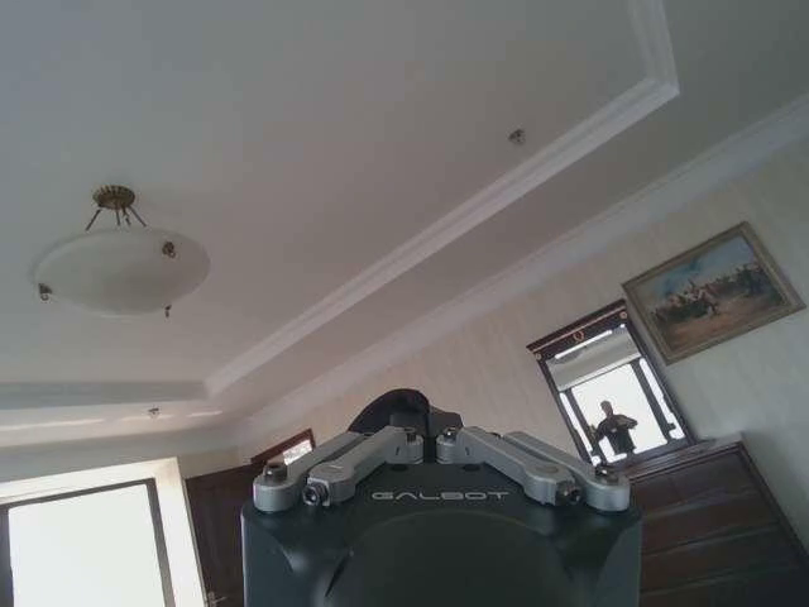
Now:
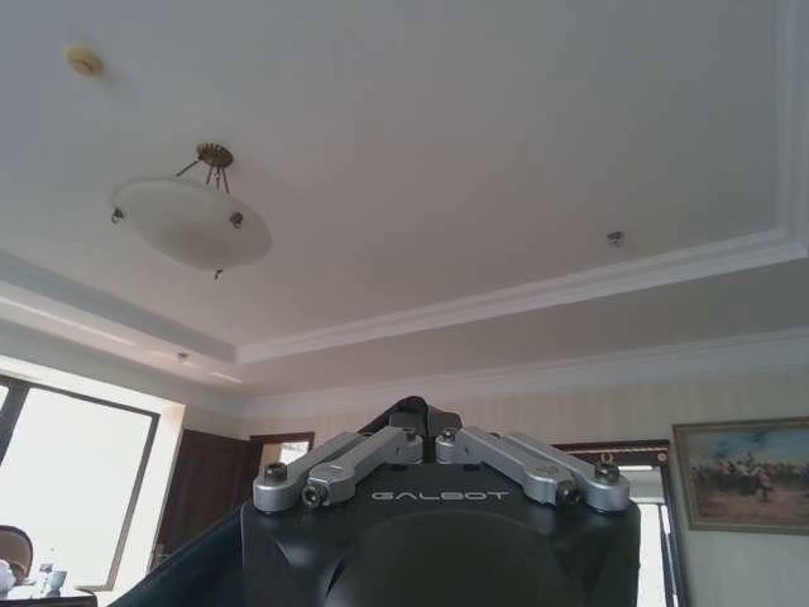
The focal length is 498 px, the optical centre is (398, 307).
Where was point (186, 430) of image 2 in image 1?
[187, 480]
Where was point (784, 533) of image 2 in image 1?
[739, 333]
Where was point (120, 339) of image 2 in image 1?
[85, 421]
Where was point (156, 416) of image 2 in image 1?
[150, 481]
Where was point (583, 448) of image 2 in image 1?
[557, 335]
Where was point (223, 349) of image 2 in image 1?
[191, 388]
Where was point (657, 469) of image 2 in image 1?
[623, 327]
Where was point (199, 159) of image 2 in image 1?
[100, 207]
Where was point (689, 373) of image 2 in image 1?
[619, 234]
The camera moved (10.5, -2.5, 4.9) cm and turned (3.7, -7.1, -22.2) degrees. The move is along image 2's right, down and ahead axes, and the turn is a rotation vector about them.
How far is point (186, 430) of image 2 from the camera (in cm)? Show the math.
Same point in image 1: (187, 480)
Lens distortion: small
Without the rotation = (187, 480) rotated by (-3.7, 7.1, 22.2) degrees = (199, 427)
Disparity in x = 199 - 186 = 13 px
Pixels from centre = 199 - 398 = -199 px
Depth = (focal length * move right - pixels from centre * move ahead) / disparity = (498 * 10.5 - (-199) * 4.9) / 13 = (5229 - (-975.1)) / 13 = 6204.1 / 13 = 477.2 cm
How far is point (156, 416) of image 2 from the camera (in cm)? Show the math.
Same point in image 1: (150, 481)
Lens distortion: small
Without the rotation = (150, 481) rotated by (-3.7, 7.1, 22.2) degrees = (168, 414)
Disparity in x = 168 - 156 = 12 px
Pixels from centre = 168 - 398 = -230 px
Depth = (focal length * move right - pixels from centre * move ahead) / disparity = (498 * 10.5 - (-230) * 4.9) / 12 = (5229 - (-1127)) / 12 = 6356 / 12 = 529.7 cm
